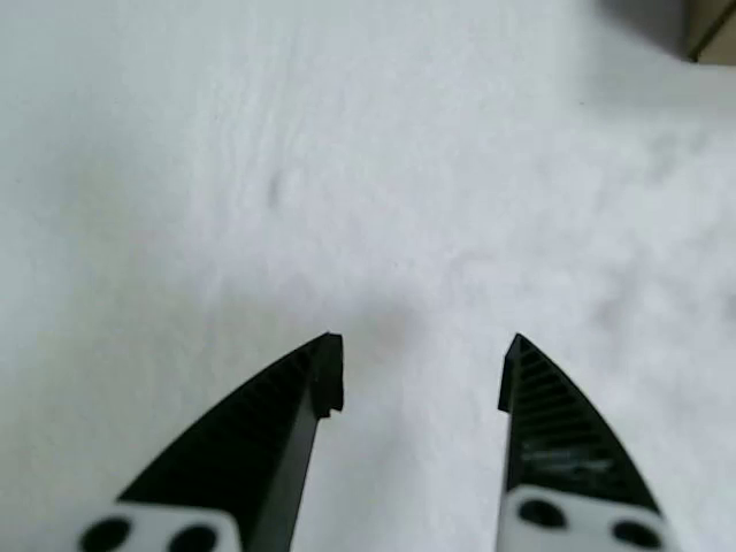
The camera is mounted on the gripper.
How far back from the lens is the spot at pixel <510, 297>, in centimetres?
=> Roughly 15.9 centimetres
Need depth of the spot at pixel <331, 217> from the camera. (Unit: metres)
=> Roughly 0.171 metres
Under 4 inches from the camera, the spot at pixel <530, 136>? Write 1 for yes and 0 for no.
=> 0
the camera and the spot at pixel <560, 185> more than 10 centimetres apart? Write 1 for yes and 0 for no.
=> 1
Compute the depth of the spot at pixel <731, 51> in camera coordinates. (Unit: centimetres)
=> Roughly 16.3 centimetres
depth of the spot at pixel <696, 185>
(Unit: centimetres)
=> Roughly 16.0 centimetres
